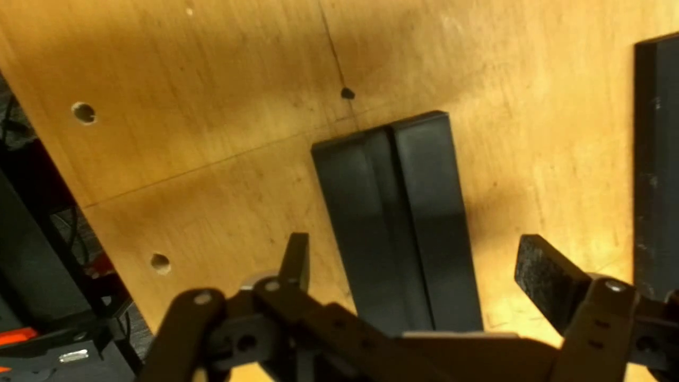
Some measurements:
The camera's distance to the point at x=132, y=111 comes out to eighteen centimetres.
The straight-line distance between the point at x=573, y=208 and the point at x=306, y=246 is fifteen centimetres.
In the real scene, the point at x=155, y=182 and the point at x=358, y=105 are separated by eleven centimetres, point to point.
The camera sees the point at x=573, y=208 at a depth of twenty-one centimetres.
